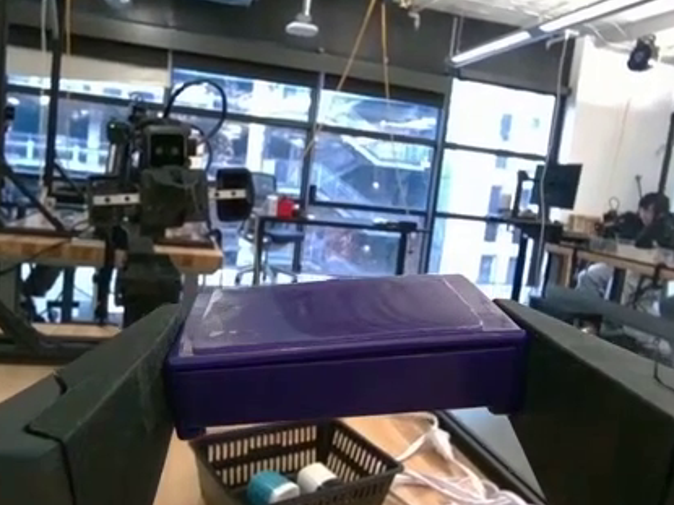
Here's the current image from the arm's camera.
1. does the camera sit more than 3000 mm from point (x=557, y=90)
Yes.
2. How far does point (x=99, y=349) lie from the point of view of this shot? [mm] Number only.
81
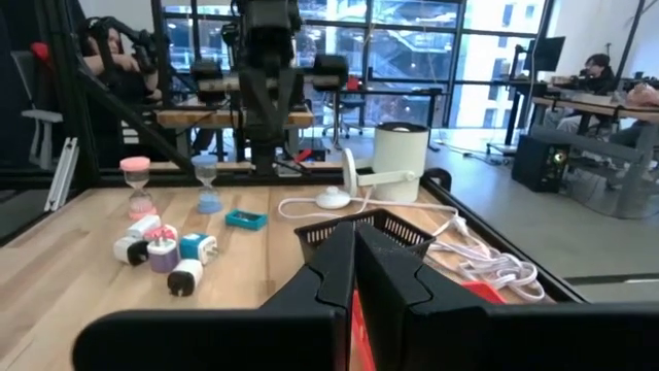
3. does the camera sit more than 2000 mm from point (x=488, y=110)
Yes.
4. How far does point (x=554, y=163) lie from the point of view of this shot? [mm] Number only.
2999
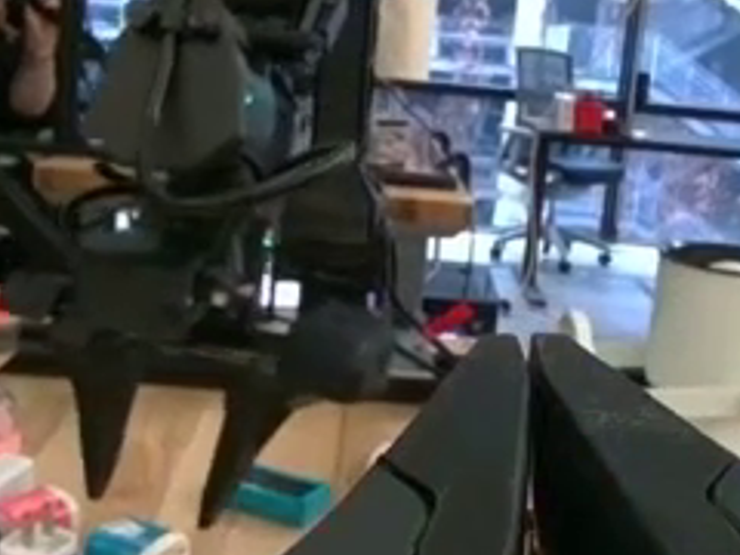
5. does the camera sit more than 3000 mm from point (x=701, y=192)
Yes.
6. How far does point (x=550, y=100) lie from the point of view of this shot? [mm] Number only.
4415
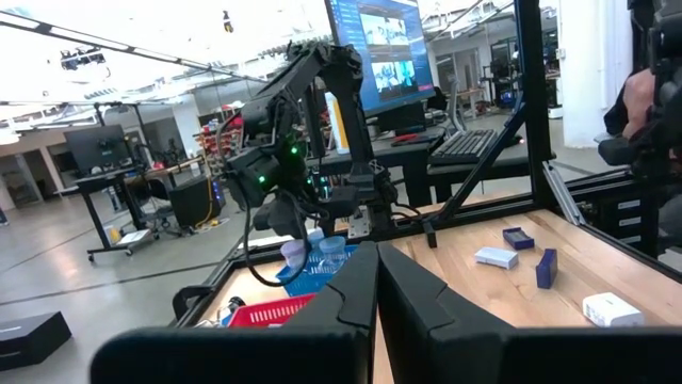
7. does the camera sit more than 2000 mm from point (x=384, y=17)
No.
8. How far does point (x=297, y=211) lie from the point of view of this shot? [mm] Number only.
533
